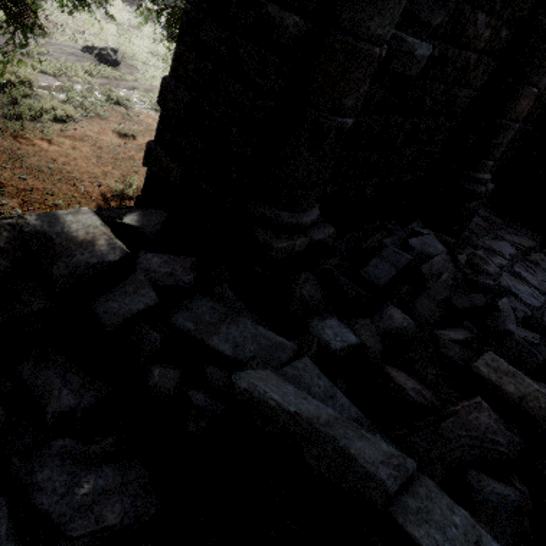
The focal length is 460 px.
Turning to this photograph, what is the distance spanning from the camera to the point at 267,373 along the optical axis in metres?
3.06

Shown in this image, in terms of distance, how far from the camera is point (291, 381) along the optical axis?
3337mm

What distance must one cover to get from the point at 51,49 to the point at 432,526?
44.1ft

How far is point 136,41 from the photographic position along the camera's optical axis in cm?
1556

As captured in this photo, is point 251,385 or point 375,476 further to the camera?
point 251,385

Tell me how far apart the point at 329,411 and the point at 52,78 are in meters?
10.8

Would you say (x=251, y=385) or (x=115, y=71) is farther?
(x=115, y=71)

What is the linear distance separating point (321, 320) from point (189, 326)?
1391 mm

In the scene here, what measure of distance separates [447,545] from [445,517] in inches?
5.3

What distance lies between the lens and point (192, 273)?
4000 millimetres

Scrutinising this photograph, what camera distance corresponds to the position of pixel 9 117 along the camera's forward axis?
28.2 ft

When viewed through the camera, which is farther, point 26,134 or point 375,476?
point 26,134

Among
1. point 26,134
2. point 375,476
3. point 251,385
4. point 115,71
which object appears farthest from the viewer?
point 115,71

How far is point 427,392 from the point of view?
13.0ft

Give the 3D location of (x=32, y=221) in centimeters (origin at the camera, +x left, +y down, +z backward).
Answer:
(203, -44, -398)

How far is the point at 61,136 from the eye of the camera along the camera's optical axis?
877 centimetres

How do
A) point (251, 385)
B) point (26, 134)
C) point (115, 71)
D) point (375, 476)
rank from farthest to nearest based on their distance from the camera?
1. point (115, 71)
2. point (26, 134)
3. point (251, 385)
4. point (375, 476)

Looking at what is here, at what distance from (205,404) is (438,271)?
404 centimetres

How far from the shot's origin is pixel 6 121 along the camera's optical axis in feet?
27.0

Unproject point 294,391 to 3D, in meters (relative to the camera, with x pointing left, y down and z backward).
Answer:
(-0.14, 0.75, -2.93)

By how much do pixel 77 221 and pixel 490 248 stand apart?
8.19 m

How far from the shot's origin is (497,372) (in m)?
4.30

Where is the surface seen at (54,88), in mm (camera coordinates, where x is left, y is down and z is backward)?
(4837, -4094, -10298)
